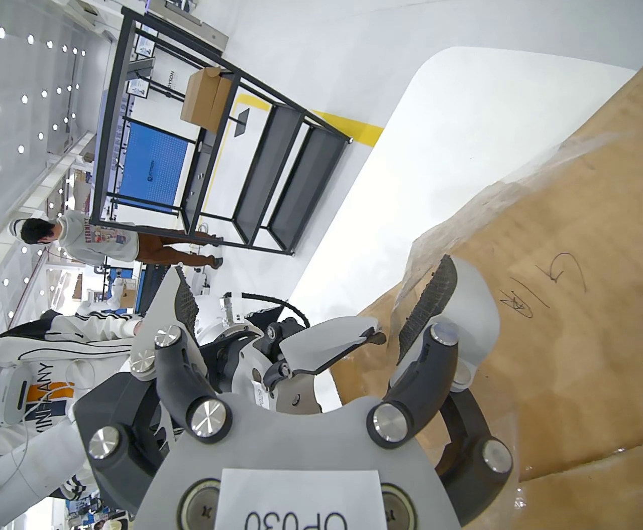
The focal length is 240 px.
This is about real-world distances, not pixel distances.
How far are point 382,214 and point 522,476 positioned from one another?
0.318 metres

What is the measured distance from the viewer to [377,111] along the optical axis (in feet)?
3.760

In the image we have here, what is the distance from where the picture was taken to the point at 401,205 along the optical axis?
345mm

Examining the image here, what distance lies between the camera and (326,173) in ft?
4.286

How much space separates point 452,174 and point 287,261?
1.394m

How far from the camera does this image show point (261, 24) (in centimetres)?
228.9

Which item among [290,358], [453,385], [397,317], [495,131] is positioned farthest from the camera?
[495,131]

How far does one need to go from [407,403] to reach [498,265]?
9.9 centimetres

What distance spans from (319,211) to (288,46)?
149.3cm

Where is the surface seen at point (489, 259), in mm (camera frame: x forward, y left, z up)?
(123, -96, -2)

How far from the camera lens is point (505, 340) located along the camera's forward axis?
11.3cm

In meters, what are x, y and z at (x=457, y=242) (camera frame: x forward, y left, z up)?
(0.138, -0.087, 0.008)

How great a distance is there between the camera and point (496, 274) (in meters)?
0.120

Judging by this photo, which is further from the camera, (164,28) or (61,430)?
(164,28)

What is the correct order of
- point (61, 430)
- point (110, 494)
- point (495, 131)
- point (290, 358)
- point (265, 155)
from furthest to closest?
point (265, 155)
point (61, 430)
point (495, 131)
point (290, 358)
point (110, 494)

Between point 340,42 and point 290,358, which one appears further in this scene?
point 340,42

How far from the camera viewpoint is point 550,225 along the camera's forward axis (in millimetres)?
104

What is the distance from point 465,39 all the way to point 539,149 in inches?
40.17

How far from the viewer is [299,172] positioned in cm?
147.1

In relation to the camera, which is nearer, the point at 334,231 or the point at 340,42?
the point at 334,231

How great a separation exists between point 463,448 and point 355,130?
1.397m

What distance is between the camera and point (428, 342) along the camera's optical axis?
0.073 metres

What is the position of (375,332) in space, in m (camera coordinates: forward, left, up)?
(0.136, -0.037, -0.044)
